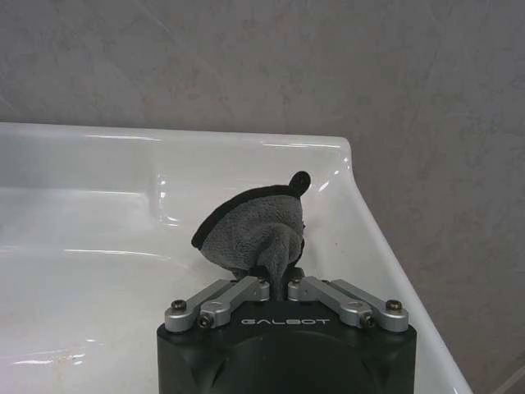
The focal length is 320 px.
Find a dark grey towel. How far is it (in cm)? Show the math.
Pixel: (252, 233)
Endpoints: (229, 200), (303, 243)
Size in the image = √((303 − 229)² + (243 − 200)²) = 86 px
True size ≈ 5.2 cm
Depth = focal length × true size / size in the image = 320 × 5.2 / 86 = 19.3 cm
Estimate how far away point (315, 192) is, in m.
0.346
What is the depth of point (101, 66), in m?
0.321
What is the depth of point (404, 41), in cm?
33.1
